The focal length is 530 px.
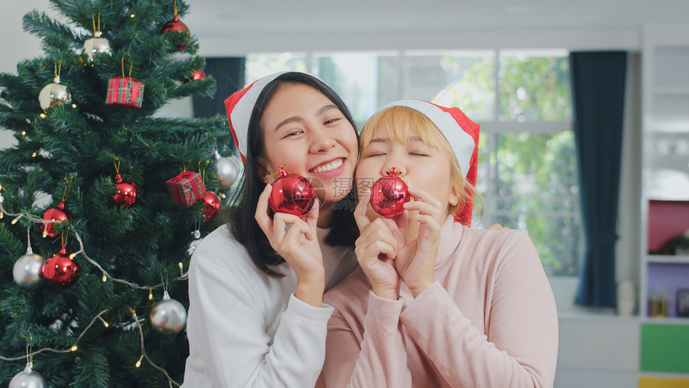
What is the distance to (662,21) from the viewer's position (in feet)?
13.0

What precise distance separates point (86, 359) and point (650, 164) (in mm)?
4052

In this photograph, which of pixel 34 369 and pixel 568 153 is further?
pixel 568 153

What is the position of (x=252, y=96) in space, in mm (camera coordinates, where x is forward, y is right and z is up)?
(1021, -178, 188)

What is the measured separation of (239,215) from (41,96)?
64cm

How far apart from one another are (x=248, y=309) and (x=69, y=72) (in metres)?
0.84

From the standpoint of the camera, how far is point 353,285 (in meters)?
1.04

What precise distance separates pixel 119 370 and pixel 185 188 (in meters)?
0.53

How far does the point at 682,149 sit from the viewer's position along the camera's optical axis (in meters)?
3.97

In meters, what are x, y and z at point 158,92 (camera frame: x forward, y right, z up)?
(1.41, -0.50, 0.27)

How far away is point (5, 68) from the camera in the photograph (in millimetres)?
2066

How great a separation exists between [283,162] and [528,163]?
4.13 meters

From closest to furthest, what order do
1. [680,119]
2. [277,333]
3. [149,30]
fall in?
[277,333]
[149,30]
[680,119]

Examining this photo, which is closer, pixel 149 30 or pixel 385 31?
pixel 149 30

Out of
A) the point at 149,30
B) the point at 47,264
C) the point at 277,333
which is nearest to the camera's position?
the point at 277,333

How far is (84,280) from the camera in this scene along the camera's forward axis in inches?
52.3

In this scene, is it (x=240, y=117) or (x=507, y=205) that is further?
(x=507, y=205)

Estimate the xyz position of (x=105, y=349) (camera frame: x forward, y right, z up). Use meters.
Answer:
(1.36, -0.62, -0.40)

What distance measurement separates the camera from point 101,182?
1325 mm

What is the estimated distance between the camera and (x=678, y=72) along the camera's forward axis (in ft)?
13.2

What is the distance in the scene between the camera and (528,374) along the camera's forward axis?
81 centimetres

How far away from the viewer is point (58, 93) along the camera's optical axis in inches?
51.2

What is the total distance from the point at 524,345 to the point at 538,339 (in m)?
0.03
